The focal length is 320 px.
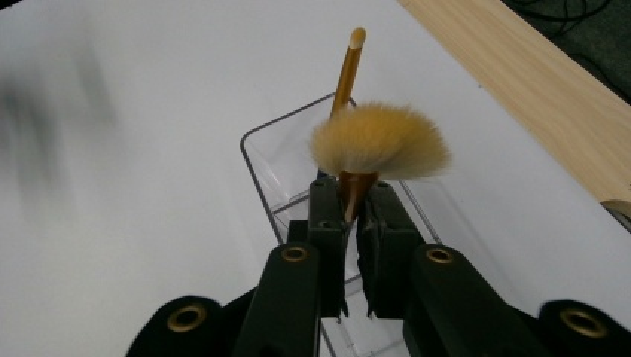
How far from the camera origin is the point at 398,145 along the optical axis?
8.8 centimetres

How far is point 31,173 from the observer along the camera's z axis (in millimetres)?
304

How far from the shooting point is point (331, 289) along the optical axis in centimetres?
7.8

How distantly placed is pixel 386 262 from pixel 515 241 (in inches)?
7.90

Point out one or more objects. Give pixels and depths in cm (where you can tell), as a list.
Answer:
- brush (378, 140)
- organizer (276, 159): 17.9 cm

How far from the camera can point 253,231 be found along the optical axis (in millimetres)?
253

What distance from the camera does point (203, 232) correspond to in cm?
25.8

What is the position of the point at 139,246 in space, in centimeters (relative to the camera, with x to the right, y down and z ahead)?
(-14.3, 5.5, 26.1)

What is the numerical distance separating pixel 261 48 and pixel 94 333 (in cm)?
28.5

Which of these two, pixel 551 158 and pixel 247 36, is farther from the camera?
pixel 247 36

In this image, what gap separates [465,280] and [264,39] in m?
0.32

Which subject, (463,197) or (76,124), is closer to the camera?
(463,197)

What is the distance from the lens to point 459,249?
0.23 metres

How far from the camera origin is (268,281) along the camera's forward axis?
0.06 metres

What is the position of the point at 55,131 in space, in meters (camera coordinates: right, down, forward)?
(-0.258, -0.047, 0.319)

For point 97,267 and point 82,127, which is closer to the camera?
point 97,267

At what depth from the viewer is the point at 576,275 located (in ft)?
0.71

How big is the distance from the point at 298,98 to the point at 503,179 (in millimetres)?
183
